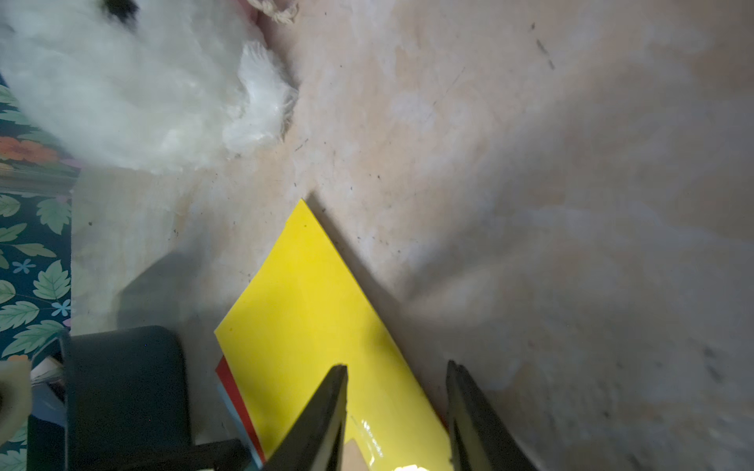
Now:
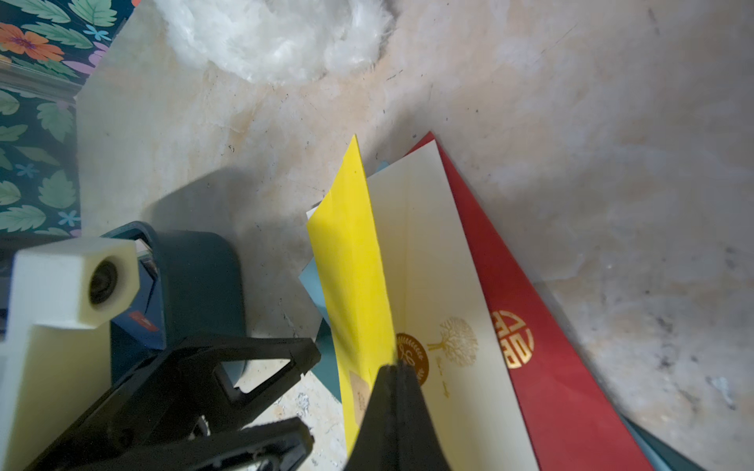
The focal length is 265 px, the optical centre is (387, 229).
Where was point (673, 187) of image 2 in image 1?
[612, 259]
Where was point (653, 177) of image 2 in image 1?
[583, 246]
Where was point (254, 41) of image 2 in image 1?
[129, 138]
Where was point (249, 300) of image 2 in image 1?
[191, 402]
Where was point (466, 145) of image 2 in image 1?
[372, 216]
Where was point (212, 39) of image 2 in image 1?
[83, 143]
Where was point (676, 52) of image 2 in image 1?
[578, 85]
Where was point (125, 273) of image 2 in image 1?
moved
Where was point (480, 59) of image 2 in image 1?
[375, 120]
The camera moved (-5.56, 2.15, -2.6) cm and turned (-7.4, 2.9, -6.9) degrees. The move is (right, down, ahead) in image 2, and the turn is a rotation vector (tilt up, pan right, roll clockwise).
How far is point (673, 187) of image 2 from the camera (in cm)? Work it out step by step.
Same point in image 1: (612, 259)
Lens distortion: small
Corrected for the turn = (612, 259) rotated by (7.4, -2.9, 6.9) degrees = (584, 249)
Disparity in x = 584 − 673 = -89 px
Pixels from centre = 584 − 387 = 197 px
Depth = (focal length × move right − pixels from centre × move ahead) ÷ disparity = (265 × (-5.56) − 197 × (-2.6)) ÷ (-89) = (-1473.4 − (-512.2)) ÷ (-89) = -961.2 ÷ (-89) = 10.8 cm
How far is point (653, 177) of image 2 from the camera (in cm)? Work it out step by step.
Same point in image 1: (583, 246)
Lens distortion: small
Corrected for the turn = (583, 246) rotated by (7.4, -2.9, 6.9) degrees = (561, 234)
Disparity in x = 561 − 653 = -92 px
Pixels from centre = 561 − 387 = 174 px
Depth = (focal length × move right − pixels from centre × move ahead) ÷ disparity = (265 × (-5.56) − 174 × (-2.6)) ÷ (-92) = (-1473.4 − (-452.4)) ÷ (-92) = -1021 ÷ (-92) = 11.1 cm
